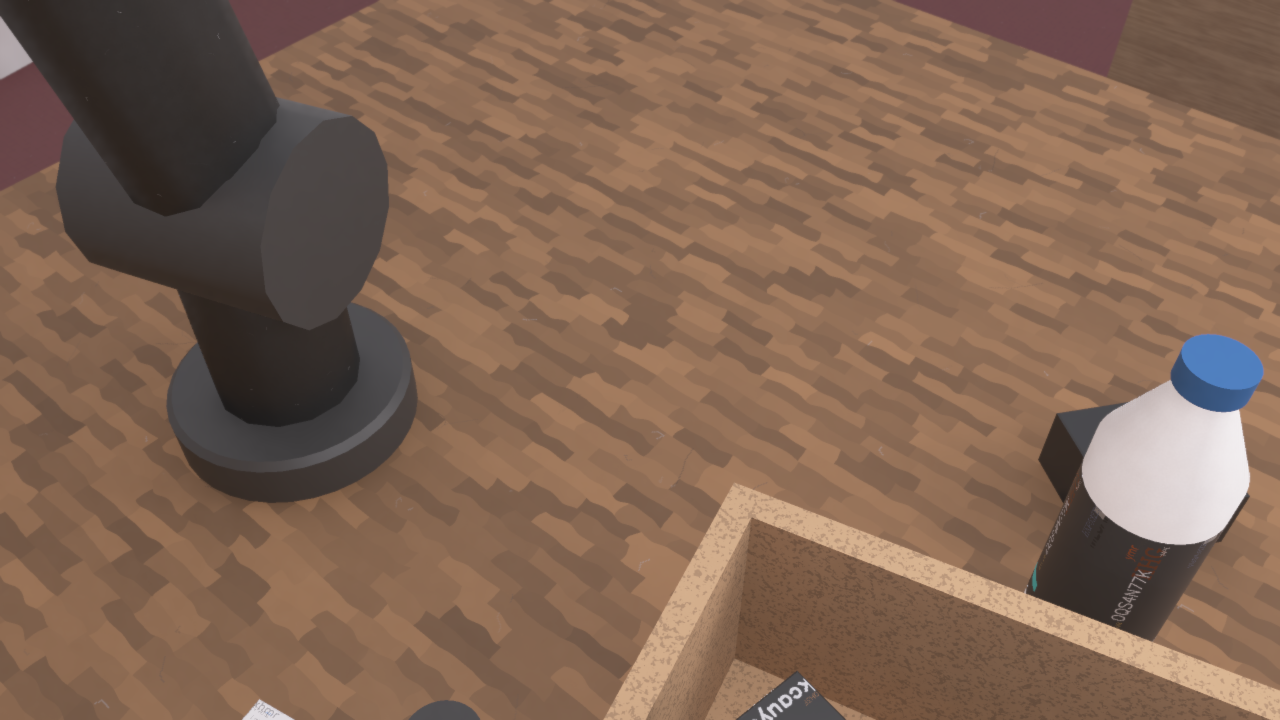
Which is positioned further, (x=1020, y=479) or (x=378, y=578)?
(x=1020, y=479)

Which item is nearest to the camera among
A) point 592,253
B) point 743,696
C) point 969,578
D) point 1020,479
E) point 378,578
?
point 969,578

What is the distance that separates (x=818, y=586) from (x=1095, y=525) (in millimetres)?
124

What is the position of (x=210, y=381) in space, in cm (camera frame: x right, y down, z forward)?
(-24.6, 1.2, 64.6)

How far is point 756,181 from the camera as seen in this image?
836mm

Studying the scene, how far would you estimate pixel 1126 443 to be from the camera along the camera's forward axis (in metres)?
0.466

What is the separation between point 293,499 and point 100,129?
236 millimetres

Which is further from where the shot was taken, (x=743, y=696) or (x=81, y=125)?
(x=743, y=696)

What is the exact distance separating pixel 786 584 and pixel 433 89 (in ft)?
1.912

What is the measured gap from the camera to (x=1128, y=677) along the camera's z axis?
1.415 ft

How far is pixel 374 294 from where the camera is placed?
0.749 m

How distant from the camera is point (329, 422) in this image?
0.624m

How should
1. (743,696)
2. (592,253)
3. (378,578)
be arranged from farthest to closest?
(592,253) > (378,578) > (743,696)

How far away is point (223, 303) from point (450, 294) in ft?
0.735

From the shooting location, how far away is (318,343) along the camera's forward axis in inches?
23.52

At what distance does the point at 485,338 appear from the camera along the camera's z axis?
0.720 meters

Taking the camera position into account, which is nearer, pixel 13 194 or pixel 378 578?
pixel 378 578

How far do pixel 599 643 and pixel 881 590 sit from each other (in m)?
0.165

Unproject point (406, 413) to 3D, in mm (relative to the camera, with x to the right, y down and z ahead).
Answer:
(-135, 31, 651)

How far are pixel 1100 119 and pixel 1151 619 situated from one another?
505 mm

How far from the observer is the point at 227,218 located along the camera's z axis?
50.0 centimetres

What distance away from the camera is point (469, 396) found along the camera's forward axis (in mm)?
685

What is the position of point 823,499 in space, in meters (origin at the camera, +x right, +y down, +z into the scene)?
(0.103, 0.078, 0.631)
